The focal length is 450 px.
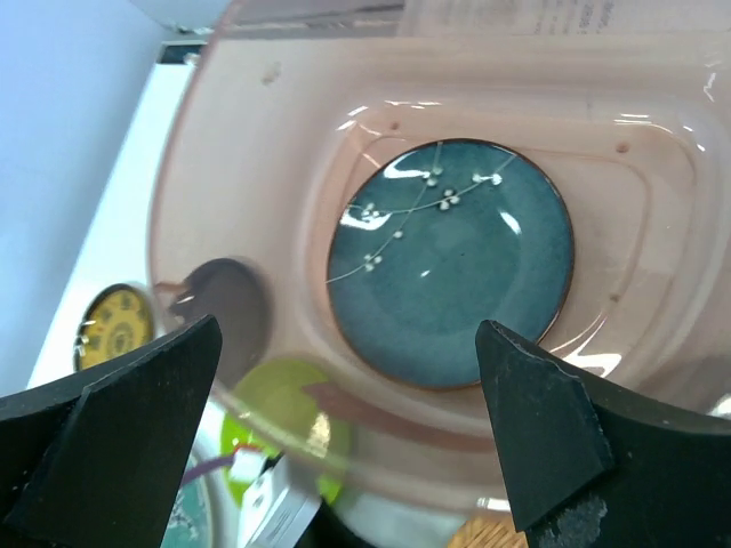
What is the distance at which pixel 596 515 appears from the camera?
7.6 cm

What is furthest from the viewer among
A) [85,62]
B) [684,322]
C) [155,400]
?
[85,62]

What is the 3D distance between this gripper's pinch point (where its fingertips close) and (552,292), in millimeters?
215

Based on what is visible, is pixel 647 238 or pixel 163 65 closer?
pixel 647 238

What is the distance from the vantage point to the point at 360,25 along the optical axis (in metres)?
0.511

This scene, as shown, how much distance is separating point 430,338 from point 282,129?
319 mm

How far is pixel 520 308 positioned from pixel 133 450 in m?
0.284

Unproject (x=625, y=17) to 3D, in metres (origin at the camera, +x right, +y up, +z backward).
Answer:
(0.215, 0.219, -0.367)

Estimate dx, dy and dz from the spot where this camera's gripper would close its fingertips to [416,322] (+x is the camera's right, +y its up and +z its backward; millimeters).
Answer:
(48, -18, -222)

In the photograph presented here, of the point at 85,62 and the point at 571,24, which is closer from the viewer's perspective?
the point at 571,24

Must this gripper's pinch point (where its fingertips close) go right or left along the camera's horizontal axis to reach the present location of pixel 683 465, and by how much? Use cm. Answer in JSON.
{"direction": "right", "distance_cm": 4.6}

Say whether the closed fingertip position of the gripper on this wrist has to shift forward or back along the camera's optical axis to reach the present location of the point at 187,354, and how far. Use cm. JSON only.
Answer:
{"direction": "back", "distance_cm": 2.5}

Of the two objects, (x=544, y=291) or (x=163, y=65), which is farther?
(x=163, y=65)

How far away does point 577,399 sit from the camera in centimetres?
8.4

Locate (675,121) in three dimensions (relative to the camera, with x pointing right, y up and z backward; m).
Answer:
(0.231, 0.119, -0.330)

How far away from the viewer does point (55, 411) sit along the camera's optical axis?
7.3 cm

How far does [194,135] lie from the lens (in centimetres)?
60.9

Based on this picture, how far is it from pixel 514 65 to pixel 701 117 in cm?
15.7

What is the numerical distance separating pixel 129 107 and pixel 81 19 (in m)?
0.128

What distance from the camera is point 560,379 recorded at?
0.094 m

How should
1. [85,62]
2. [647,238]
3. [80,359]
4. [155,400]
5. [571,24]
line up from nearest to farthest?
[155,400] → [647,238] → [571,24] → [80,359] → [85,62]

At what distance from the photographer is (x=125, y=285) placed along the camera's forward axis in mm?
590

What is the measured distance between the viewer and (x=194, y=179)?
0.588 m

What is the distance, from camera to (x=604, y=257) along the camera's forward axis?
333 millimetres

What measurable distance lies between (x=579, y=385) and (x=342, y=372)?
338 mm

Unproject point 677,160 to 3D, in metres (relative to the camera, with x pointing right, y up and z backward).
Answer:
(0.228, 0.088, -0.324)

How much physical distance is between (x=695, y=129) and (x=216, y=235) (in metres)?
0.479
